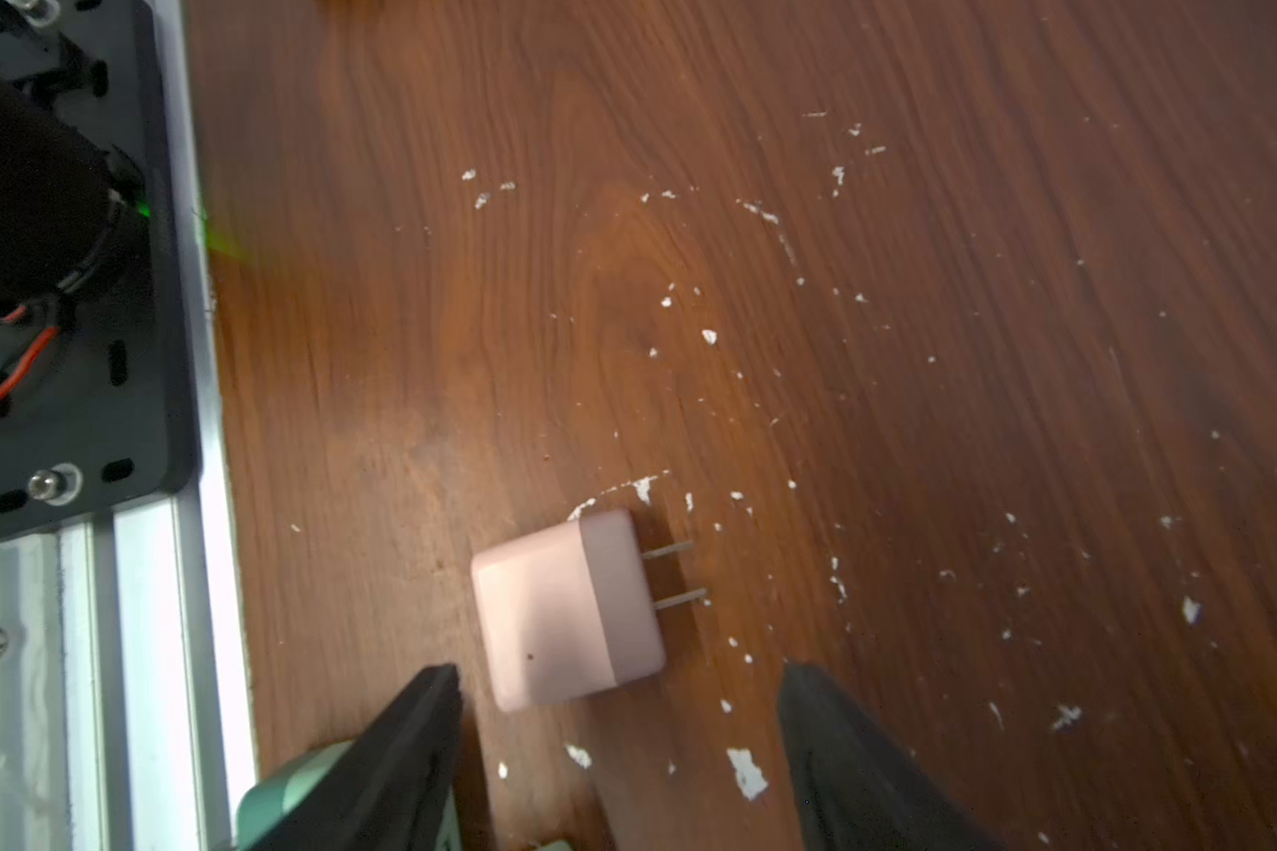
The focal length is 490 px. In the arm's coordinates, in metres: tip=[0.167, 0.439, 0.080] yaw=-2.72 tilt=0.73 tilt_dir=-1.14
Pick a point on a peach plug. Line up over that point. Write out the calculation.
Peach plug: at (560, 608)
Spot straight below the gripper: (614, 664)
Error right in the picture ~ -0.014 m
Error up in the picture ~ 0.013 m
Picture right, in the arm's axes = (cos(yaw), sin(yaw)) = (cos(-2.72), sin(-2.72)) = (-0.912, -0.409)
Picture up, in the arm's axes = (-sin(yaw), cos(yaw)) = (0.409, -0.912)
Move = error right * picture right + error up * picture up = -0.014 * (-0.912, -0.409) + 0.013 * (0.409, -0.912) = (0.018, -0.006) m
Target = tip + move = (0.167, 0.439) + (0.018, -0.006) = (0.185, 0.433) m
Length of the move = sqrt(0.018**2 + (-0.006)**2) = 0.019 m
Lined up before moving (within 0.02 m)? 0.019 < 0.02, so yes
